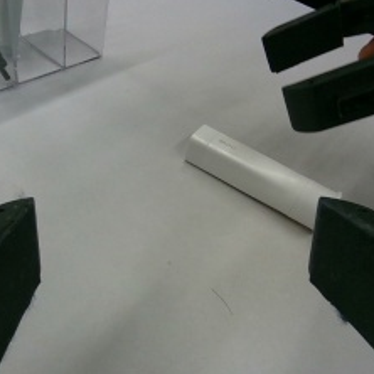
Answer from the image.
In this photo, does the stick at (260, 176) lie less than 10 inches from the point the shot was taken from? Answer yes or no.
yes
In this photo, does pixel (117, 125) lie less than 20 inches from the point the shot was taken from? Answer yes or no.
yes
In this photo, does pixel (86, 309) lie less than 10 inches from the point the shot was taken from? Answer yes or no.
yes
In this photo, does pixel (161, 106) lie less than 20 inches from the point the shot was taken from? Answer yes or no.
yes
In this photo, does pixel (300, 169) lie less than 4 inches from the point the shot was taken from? Answer yes or no.
no
In this photo, does pixel (194, 85) lie less than 7 inches from the point the shot was taken from? Answer yes or no.
no
Distance of pixel (327, 270) from the lens, in inches? A rough figure will do. Say it as you would aloud.
four inches
How far into the scene is pixel (196, 223), counting from the camera, in inches? A rough figure will do. Say it as you would aloud.
eight inches
